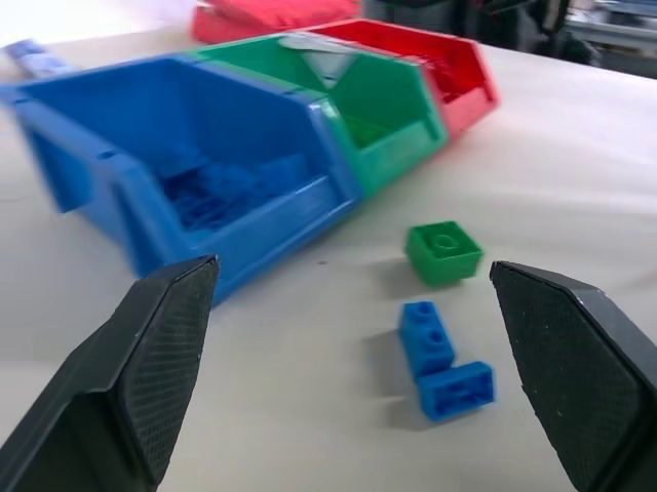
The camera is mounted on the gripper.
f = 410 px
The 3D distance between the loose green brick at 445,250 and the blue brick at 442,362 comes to 74 millimeters.
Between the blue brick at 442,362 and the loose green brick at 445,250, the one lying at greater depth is the loose green brick.
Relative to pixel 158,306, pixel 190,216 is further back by 185 millimeters.
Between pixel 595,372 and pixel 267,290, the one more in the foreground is pixel 595,372.
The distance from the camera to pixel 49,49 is 541 millimeters.
